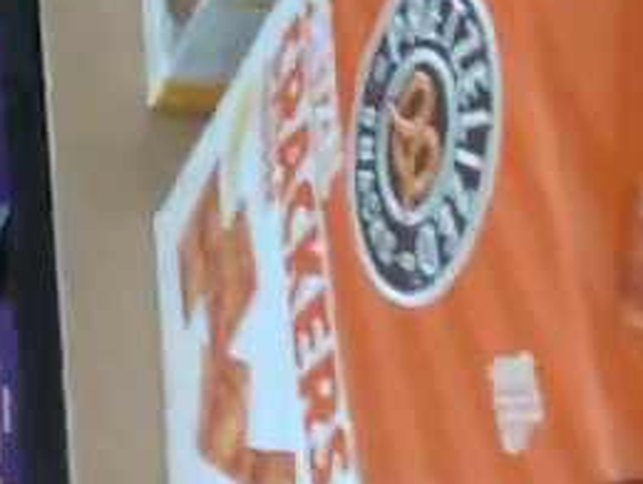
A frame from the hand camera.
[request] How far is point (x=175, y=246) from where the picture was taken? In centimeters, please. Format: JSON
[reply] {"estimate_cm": 39.8}
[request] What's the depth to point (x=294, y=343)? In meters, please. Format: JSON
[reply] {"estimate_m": 0.300}
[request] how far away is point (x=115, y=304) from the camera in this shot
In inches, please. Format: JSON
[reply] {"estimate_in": 16.2}
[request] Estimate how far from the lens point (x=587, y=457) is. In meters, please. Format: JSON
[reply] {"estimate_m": 0.197}
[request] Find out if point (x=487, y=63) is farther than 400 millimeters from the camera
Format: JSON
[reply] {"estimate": false}
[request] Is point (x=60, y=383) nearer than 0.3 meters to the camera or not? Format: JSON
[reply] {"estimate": false}
